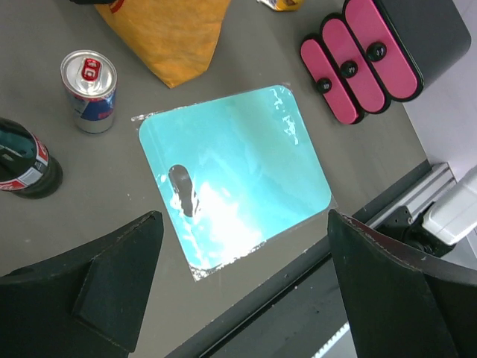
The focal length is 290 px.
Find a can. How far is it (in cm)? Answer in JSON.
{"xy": [88, 74], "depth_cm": 29.3}
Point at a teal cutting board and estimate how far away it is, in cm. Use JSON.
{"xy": [239, 152], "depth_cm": 49.9}
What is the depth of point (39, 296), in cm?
6.2
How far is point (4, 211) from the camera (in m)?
0.353
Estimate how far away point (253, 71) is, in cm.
53.8
